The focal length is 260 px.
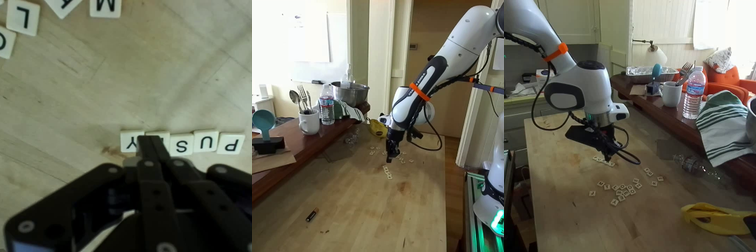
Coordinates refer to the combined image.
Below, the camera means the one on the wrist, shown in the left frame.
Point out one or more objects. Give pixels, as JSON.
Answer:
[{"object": "partly hidden tile", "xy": [163, 135]}]

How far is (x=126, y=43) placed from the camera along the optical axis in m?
0.168

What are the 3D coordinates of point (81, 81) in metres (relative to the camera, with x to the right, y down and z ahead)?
(-0.031, -0.032, 0.178)

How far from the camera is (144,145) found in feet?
0.499

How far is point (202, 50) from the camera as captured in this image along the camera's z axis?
0.175m

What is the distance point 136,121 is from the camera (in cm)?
19.7

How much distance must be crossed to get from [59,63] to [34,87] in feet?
0.083

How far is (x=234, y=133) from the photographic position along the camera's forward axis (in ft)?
0.680

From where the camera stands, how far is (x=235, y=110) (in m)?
0.199

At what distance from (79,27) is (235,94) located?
119mm

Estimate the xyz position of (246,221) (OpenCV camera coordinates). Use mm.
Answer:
(37, 30, 84)

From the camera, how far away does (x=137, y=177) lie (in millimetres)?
117

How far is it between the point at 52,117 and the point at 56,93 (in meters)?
0.020

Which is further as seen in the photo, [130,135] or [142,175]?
[130,135]

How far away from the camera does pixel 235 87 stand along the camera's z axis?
0.623 ft

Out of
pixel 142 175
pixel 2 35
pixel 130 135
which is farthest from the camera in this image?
pixel 130 135

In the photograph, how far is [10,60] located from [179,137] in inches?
5.31

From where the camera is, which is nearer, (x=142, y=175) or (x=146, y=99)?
(x=142, y=175)
